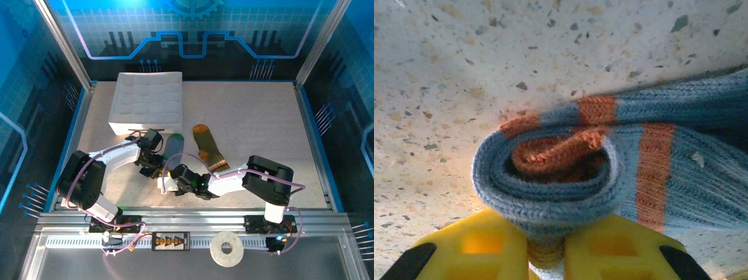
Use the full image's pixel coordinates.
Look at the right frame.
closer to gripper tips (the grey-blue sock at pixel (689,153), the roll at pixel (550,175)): the roll
